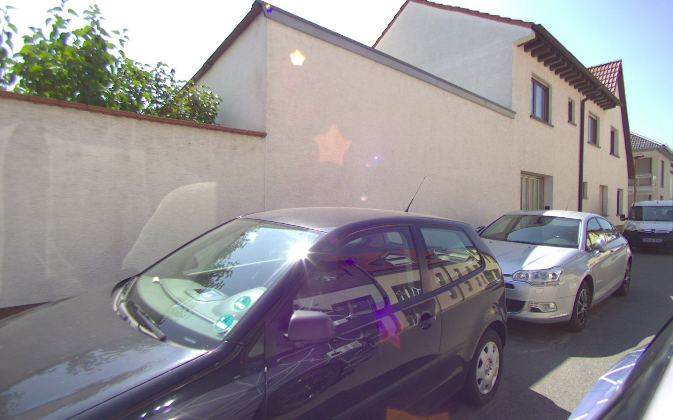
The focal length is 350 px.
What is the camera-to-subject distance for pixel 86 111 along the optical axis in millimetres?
3267

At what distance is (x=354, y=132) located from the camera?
18.0ft

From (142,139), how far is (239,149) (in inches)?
42.4

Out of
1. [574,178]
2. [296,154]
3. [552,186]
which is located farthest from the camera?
[574,178]

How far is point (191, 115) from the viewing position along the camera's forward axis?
4.45 meters

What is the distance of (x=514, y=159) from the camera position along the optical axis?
940 cm

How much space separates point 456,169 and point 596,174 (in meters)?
11.0

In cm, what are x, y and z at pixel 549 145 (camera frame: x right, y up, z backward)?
(686, 184, -1099)

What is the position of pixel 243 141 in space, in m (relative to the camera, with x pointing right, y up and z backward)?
(-1.11, 0.78, -4.34)

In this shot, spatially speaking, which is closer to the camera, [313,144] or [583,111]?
[313,144]

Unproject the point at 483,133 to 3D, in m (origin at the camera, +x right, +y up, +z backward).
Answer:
(3.55, 1.65, -8.16)

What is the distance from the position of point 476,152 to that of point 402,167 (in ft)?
8.94

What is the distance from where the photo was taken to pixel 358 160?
18.4ft

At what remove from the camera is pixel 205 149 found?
4018 mm

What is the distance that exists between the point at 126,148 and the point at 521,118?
31.7 feet

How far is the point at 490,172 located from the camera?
333 inches

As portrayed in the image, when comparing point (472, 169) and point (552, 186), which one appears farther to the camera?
point (552, 186)

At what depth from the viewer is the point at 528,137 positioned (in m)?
9.98

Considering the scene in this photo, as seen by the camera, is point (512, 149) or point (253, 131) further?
point (512, 149)

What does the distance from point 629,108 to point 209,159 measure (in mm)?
21873

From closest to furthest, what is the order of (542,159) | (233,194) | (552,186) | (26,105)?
(26,105), (233,194), (542,159), (552,186)

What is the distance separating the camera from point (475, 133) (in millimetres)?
7919

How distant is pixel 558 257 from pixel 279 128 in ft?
12.7
